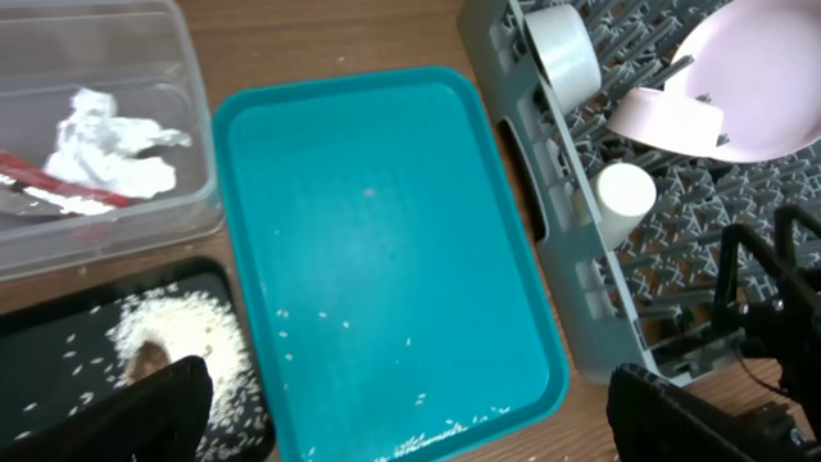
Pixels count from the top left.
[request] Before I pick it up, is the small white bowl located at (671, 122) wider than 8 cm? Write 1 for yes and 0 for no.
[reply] 0
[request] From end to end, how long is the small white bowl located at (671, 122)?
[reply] 11 cm.
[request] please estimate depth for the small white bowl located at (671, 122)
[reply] 43 cm.
